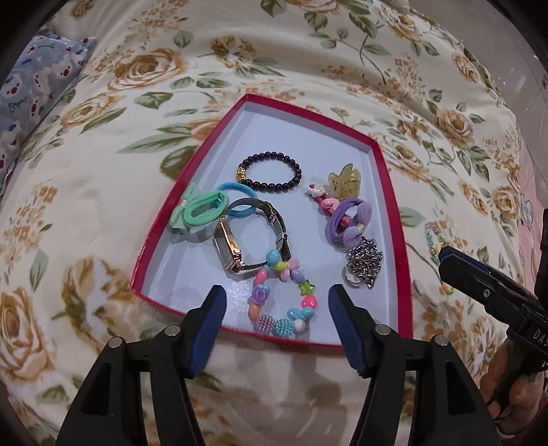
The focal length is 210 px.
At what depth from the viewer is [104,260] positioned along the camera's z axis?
13.0 centimetres

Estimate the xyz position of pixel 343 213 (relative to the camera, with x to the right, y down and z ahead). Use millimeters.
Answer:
(61, -20, 190)

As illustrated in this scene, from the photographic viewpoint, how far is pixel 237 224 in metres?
0.18

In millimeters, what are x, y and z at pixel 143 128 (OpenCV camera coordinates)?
(-186, -147, 221)

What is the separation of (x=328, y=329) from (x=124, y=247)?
17.8cm

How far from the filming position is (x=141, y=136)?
20.7 centimetres

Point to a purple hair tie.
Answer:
(346, 225)

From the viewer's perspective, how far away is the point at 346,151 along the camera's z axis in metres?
0.28

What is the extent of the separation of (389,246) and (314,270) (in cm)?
9.5

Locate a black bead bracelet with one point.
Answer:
(274,173)

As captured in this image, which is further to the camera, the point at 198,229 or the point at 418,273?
the point at 418,273

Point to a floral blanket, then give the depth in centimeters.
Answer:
[103, 172], 17.1 centimeters

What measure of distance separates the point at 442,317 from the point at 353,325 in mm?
182

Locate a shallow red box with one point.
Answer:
[394,206]

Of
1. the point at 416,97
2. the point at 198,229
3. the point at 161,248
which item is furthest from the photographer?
the point at 416,97

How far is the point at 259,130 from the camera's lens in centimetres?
25.2

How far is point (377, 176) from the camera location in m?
0.26

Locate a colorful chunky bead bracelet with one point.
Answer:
(284, 302)

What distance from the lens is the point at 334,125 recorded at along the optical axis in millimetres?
276

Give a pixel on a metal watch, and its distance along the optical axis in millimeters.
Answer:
(253,237), 174 millimeters

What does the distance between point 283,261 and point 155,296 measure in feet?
0.33

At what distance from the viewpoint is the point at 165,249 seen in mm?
147

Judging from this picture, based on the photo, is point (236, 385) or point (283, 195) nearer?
point (236, 385)
